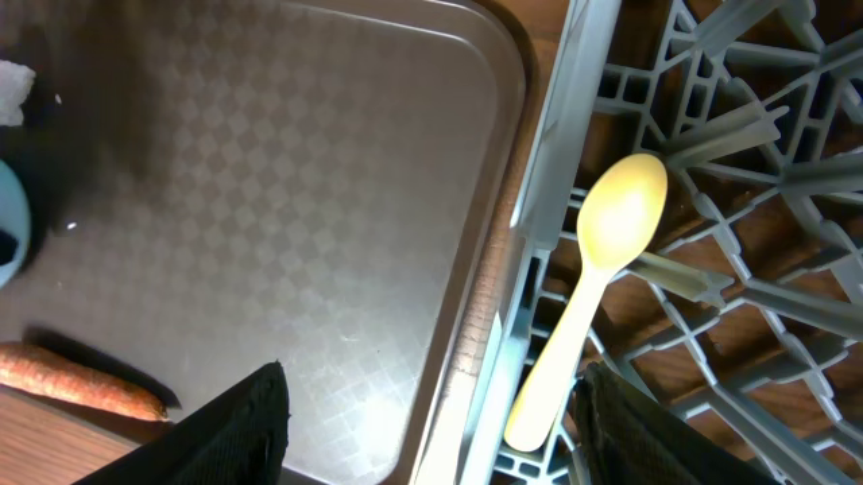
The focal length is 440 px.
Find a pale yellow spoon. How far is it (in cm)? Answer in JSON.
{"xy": [625, 202], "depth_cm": 18.3}
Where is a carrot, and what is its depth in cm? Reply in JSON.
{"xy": [37, 371], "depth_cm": 27.3}
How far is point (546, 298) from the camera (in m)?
0.221
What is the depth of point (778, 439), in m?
0.159
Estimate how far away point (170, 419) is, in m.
0.282
